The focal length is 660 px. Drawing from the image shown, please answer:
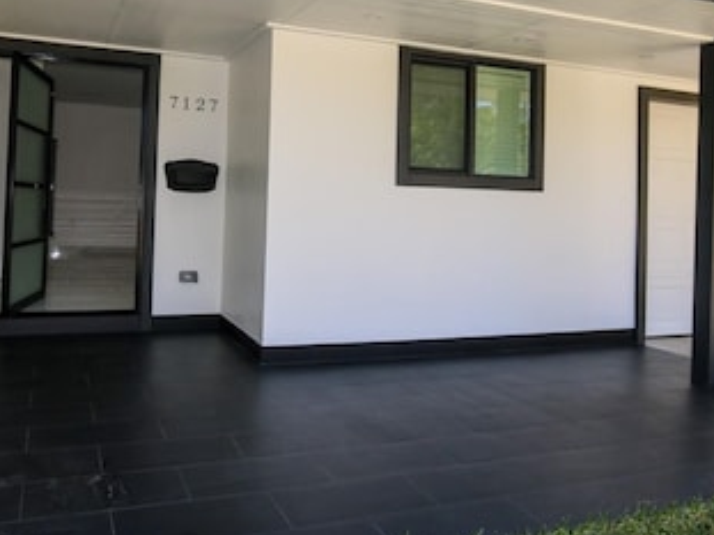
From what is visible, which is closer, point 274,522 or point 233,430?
point 274,522

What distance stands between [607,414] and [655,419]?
0.83ft

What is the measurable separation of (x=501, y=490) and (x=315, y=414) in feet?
3.94

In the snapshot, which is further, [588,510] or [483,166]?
[483,166]

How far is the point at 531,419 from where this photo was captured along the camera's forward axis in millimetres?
3885

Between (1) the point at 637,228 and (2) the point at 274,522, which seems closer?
(2) the point at 274,522

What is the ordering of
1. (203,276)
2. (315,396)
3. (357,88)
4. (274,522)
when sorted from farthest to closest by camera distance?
(203,276), (357,88), (315,396), (274,522)

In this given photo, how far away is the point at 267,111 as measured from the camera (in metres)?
4.65

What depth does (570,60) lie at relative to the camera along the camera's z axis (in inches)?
213

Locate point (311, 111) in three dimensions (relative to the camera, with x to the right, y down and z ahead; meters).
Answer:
(-0.34, -1.15, 4.71)

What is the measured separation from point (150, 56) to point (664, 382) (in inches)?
183

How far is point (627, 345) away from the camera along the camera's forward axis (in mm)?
6051

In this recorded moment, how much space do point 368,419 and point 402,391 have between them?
626 mm

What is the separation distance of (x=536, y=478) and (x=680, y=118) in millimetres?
4611

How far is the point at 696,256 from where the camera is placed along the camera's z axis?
4.90 meters

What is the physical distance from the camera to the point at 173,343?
17.3ft

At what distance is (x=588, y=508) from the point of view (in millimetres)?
2767

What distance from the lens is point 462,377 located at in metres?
4.71

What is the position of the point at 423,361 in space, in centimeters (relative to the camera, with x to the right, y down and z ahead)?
(49, 69, 515)

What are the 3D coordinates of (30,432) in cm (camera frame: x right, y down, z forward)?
(-160, 80, 323)

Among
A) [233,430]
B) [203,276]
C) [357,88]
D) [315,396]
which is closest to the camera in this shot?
[233,430]

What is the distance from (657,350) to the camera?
19.5ft

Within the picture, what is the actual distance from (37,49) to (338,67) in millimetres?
2412
